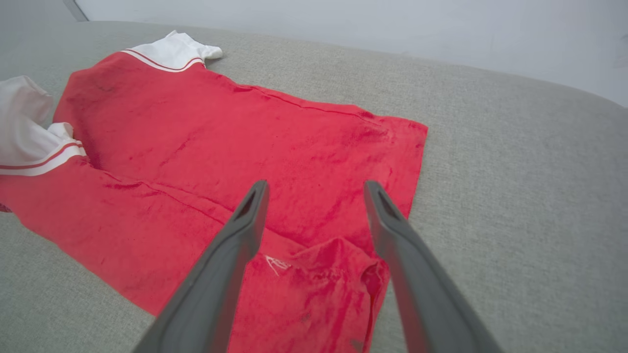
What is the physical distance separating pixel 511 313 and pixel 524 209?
3.37 inches

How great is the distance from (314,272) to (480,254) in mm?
124

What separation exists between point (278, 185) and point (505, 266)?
0.18 m

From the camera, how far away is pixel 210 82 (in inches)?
11.49

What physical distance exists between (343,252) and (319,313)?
4.2cm

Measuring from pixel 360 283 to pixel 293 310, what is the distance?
0.05 m

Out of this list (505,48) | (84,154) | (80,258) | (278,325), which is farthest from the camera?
(505,48)

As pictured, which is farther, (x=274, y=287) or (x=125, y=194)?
(x=125, y=194)

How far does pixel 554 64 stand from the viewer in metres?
0.41

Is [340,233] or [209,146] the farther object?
[209,146]

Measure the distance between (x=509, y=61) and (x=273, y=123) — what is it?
0.48m

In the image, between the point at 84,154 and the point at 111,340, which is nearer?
the point at 111,340

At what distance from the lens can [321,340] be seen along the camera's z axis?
14.9cm

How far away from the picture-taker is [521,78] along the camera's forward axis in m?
0.30

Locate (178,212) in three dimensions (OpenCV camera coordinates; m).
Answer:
(-0.110, 0.032, 0.196)

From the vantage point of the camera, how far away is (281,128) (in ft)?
0.81

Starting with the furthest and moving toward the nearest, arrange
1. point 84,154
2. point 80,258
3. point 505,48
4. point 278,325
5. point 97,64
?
point 505,48
point 97,64
point 84,154
point 80,258
point 278,325

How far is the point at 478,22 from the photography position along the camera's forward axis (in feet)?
1.34

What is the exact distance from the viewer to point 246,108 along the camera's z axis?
0.27 m

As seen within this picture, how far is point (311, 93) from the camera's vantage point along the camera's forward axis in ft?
0.92

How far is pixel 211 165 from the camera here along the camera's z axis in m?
0.23

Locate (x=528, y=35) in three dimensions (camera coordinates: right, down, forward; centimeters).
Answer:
(37.2, -23.8, 39.3)

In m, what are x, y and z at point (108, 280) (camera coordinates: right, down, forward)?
(-0.155, 0.082, 0.176)
